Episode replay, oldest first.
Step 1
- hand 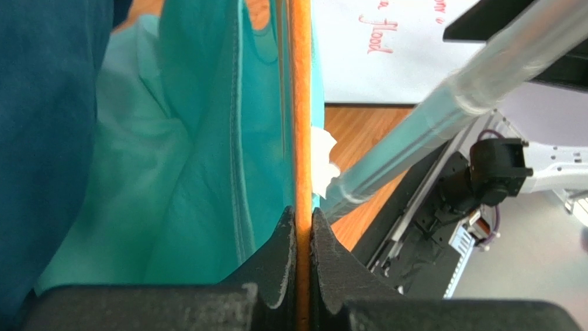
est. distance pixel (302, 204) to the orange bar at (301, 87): 0.037 metres
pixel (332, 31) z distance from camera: 0.589 metres
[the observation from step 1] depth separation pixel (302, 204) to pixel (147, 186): 0.293 metres
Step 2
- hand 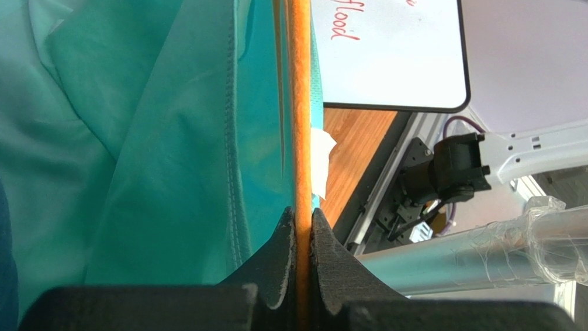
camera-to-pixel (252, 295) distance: 0.036 metres
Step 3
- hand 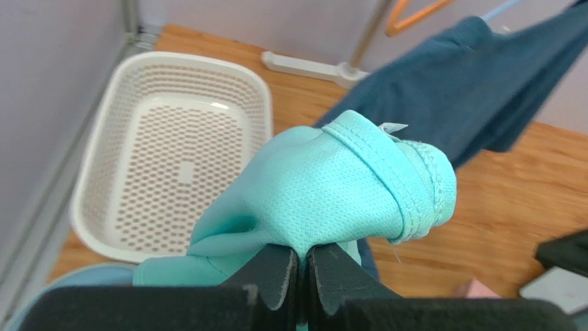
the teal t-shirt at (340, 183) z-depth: 0.108 metres
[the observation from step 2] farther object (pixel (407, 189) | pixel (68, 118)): pixel (407, 189)
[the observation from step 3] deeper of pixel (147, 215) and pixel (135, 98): pixel (135, 98)
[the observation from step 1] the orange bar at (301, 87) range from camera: 0.115 metres
